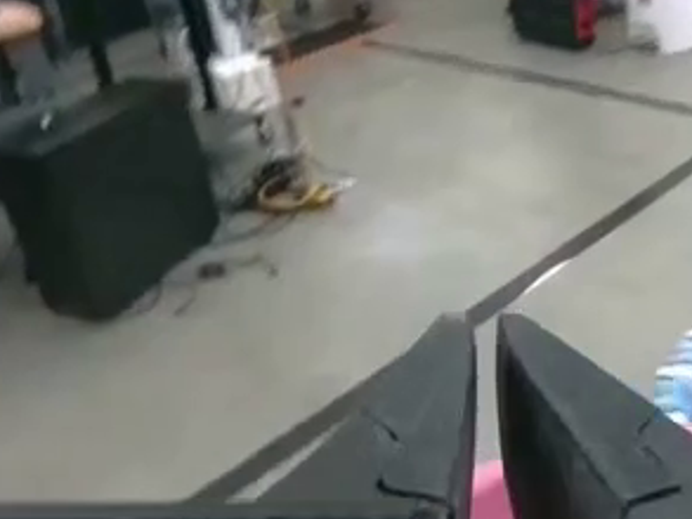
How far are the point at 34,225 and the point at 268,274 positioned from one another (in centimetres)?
69.2

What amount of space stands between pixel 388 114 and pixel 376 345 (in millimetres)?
1675

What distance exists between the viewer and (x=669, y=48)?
3.656 meters

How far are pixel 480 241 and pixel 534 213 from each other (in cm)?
25.4

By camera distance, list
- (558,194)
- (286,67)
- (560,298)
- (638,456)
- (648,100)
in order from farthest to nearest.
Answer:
(286,67), (648,100), (558,194), (560,298), (638,456)

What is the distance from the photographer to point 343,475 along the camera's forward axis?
0.209 feet

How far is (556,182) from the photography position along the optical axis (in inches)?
106.52

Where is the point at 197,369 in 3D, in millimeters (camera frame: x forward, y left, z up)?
(2111, 391, -290)

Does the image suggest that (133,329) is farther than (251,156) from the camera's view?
No

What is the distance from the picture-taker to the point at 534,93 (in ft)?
11.325

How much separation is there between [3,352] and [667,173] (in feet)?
7.314

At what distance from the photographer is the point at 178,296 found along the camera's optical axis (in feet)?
8.029

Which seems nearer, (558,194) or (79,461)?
(79,461)

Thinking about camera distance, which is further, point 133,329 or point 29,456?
point 133,329

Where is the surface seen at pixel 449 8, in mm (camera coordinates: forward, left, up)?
(4853, -680, 1639)

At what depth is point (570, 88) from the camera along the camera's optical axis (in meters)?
3.417

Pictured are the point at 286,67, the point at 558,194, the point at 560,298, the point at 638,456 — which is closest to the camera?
the point at 638,456

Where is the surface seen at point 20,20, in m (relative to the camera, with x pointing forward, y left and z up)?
(2.376, 0.986, 0.733)

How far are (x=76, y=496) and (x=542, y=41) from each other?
323.6cm

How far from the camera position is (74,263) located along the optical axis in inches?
90.12

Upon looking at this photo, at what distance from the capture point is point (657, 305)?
2.038m

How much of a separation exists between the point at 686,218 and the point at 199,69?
2271mm

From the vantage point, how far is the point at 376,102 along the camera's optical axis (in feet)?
11.883
